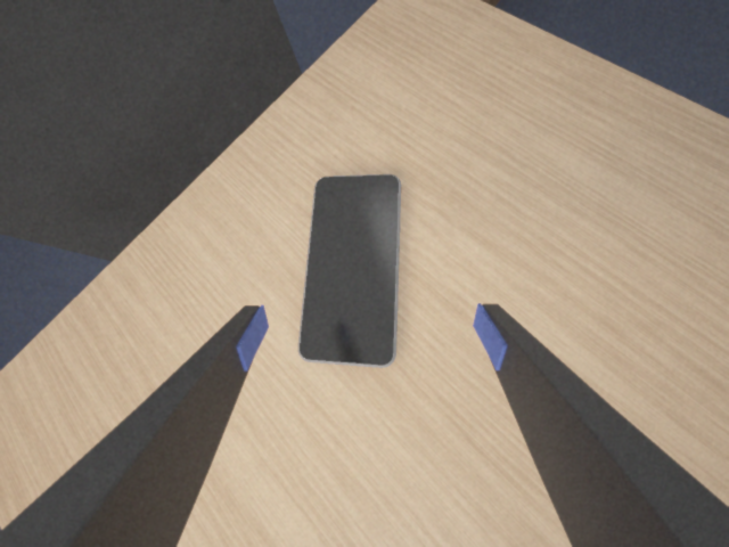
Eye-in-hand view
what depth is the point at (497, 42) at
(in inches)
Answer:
9.2 inches
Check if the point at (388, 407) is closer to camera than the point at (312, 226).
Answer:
yes
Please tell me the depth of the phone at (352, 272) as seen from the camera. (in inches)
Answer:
7.8 inches
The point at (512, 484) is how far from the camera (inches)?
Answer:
6.5 inches
